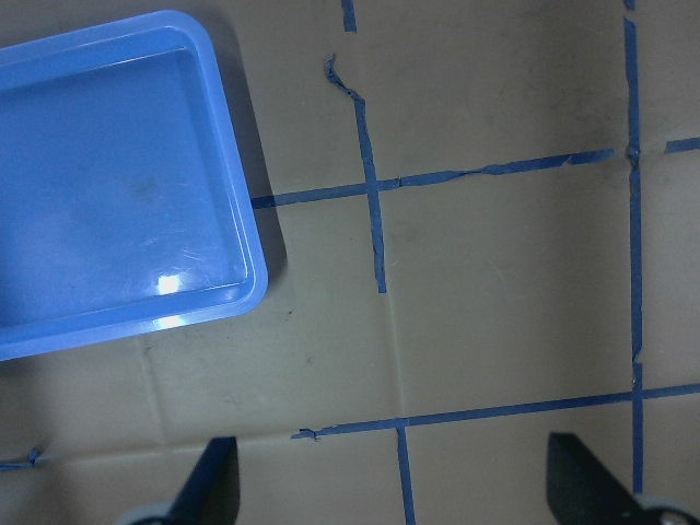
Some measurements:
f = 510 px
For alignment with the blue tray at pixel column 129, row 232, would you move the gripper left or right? left
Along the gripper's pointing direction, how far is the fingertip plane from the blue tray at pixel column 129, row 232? 13 inches
